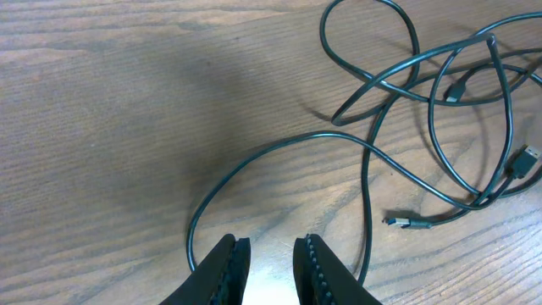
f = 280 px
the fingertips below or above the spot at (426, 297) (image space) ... above
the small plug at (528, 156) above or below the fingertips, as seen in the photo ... above
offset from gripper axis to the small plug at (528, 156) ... 24.6 centimeters right, then 4.6 centimeters down
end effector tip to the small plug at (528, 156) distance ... 30.0 centimeters
